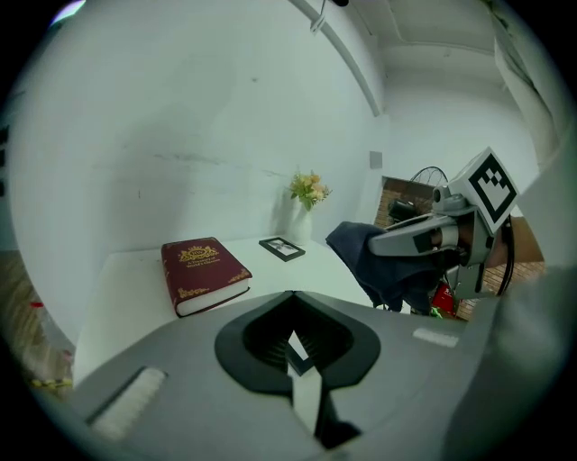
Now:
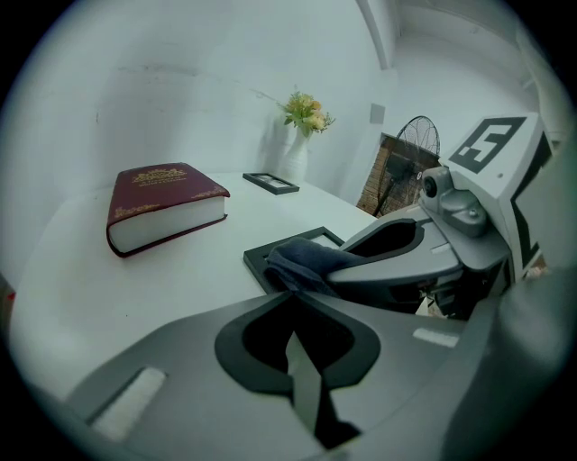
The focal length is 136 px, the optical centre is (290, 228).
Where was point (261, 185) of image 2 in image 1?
[274, 253]
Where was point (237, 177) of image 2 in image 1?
[254, 244]
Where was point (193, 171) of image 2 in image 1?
[223, 250]
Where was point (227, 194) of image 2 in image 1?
[250, 276]
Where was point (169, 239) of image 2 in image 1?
[212, 307]
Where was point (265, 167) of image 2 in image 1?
[277, 229]
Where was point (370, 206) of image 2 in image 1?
hidden
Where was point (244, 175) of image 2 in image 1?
[260, 241]
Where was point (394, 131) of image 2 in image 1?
[393, 172]
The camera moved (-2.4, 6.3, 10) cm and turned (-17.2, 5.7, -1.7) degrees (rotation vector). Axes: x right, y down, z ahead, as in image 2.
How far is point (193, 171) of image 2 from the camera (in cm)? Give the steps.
Match in image 1: (223, 250)
Lens distortion: too large to triangulate
Depth by eye ~ 22.0 cm
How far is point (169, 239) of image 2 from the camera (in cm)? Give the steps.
Match in image 1: (212, 307)
Lens distortion: too large to triangulate
Depth by eye ~ 13.3 cm
